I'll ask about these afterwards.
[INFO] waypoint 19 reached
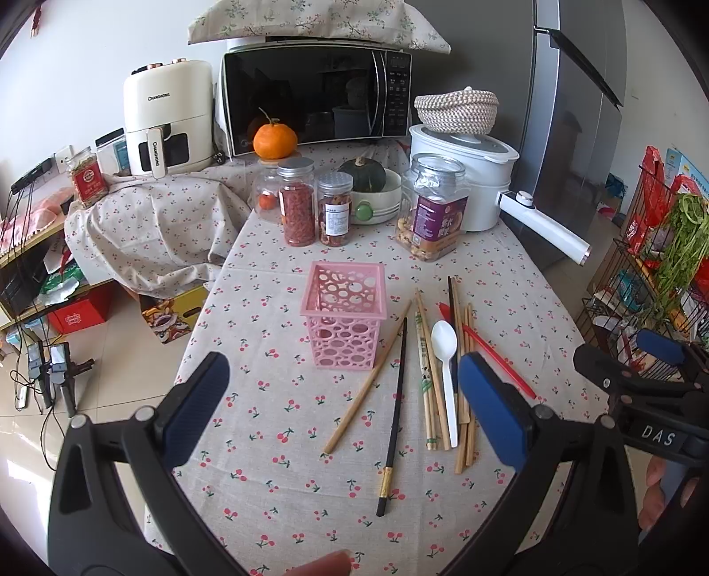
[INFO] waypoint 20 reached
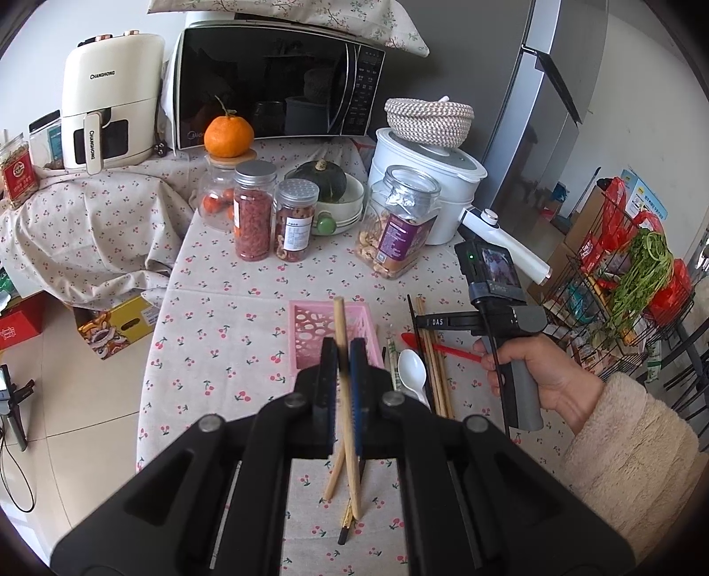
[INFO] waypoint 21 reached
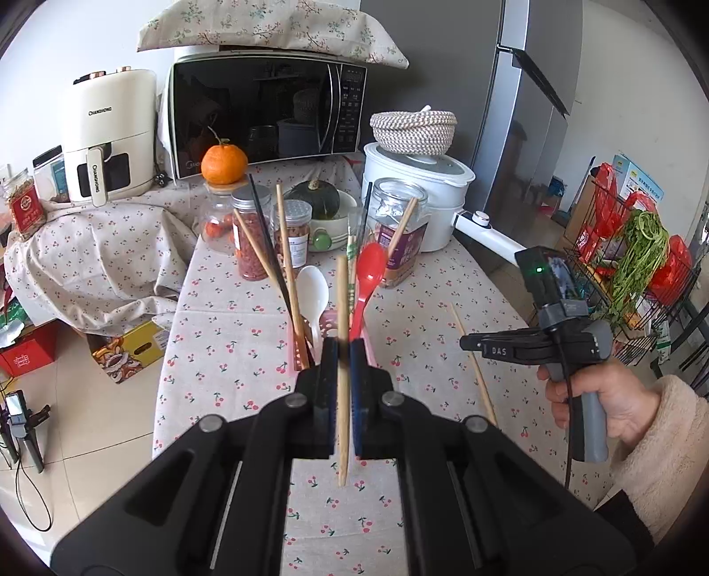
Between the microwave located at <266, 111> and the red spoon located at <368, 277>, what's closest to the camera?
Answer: the red spoon
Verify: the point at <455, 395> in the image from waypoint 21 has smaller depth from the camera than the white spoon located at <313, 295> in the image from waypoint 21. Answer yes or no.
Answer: no
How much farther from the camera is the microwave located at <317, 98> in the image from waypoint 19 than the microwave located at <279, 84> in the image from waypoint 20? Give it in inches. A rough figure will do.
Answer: 3 inches
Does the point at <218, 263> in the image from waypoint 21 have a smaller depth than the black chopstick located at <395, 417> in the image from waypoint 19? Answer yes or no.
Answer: no
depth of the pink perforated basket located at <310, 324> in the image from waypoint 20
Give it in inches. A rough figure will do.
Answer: approx. 10 inches
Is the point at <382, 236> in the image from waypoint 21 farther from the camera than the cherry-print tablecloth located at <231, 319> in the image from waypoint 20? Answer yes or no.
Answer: yes
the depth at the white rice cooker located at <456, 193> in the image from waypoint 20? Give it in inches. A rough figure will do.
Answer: approx. 17 inches
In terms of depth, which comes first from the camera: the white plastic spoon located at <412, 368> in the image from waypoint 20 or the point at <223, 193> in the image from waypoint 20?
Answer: the white plastic spoon located at <412, 368> in the image from waypoint 20
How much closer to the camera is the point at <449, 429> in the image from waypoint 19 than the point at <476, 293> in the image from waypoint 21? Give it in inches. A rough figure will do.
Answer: 10 inches
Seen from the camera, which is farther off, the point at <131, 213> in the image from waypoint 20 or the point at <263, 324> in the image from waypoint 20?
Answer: the point at <131, 213> in the image from waypoint 20
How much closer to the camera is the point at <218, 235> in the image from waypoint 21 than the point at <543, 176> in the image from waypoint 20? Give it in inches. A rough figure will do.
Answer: 11 inches
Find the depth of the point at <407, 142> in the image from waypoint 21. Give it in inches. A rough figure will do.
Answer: approx. 18 inches
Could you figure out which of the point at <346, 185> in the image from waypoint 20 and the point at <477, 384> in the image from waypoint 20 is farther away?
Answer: the point at <346, 185> in the image from waypoint 20
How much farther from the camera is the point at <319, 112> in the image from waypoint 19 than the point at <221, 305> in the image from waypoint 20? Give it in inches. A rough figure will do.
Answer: 8 inches
